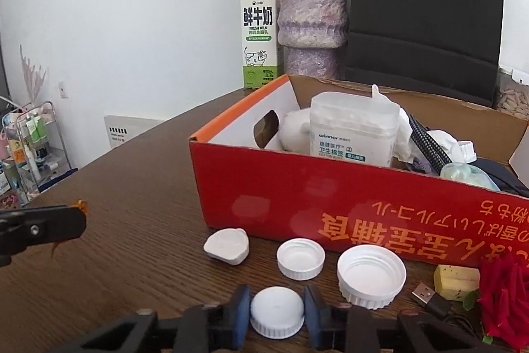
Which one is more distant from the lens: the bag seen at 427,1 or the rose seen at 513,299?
It's the bag.
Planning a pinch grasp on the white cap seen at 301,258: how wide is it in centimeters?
I'd estimate 3.0 centimetres.
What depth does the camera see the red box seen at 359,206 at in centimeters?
17.4 centimetres or so.
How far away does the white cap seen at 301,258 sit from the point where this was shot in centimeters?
The camera is 19.1 centimetres from the white cap seen at 301,258.
